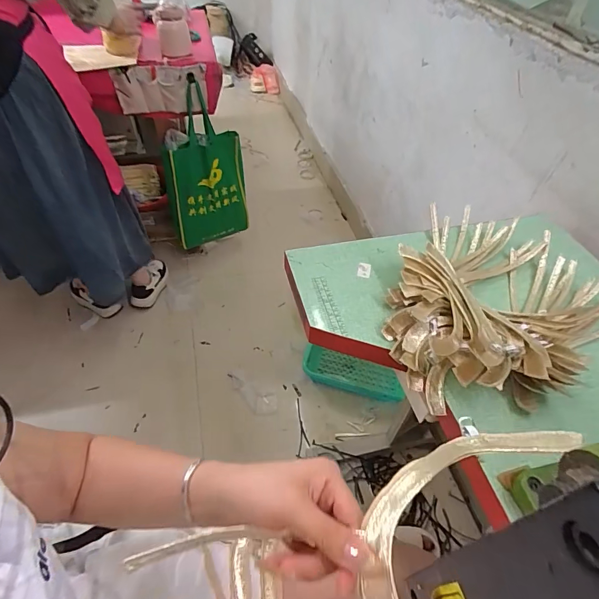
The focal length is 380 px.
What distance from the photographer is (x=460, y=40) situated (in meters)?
0.990

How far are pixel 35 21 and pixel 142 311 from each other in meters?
0.921

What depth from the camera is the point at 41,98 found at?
2.803ft

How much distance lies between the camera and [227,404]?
1.258 meters

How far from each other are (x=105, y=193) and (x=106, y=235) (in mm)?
120

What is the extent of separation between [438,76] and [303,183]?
1.098 meters

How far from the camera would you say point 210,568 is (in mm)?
473

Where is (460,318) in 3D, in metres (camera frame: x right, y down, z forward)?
(0.215, 0.025, 0.511)

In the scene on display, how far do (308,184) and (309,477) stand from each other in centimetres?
200.3

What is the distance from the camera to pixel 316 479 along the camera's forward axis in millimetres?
277

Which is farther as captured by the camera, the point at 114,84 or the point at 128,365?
the point at 128,365

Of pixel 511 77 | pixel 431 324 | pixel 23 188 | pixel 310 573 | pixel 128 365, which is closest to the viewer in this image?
pixel 310 573

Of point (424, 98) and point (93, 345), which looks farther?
point (93, 345)

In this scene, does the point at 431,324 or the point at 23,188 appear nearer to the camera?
the point at 431,324

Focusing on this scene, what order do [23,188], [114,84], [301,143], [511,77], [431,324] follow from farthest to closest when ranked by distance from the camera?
[301,143] > [114,84] > [23,188] > [511,77] > [431,324]

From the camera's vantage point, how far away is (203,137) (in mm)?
1319

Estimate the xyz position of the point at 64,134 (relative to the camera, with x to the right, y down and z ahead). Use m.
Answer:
(-0.566, -0.398, 0.923)

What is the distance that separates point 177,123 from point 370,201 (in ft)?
2.885

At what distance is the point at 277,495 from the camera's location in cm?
26.9

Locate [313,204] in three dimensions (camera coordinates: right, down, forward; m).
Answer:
(0.073, -0.495, 1.992)

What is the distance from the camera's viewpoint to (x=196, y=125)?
4.362 ft

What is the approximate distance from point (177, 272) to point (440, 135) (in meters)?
1.073

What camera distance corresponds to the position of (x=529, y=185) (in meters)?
0.845
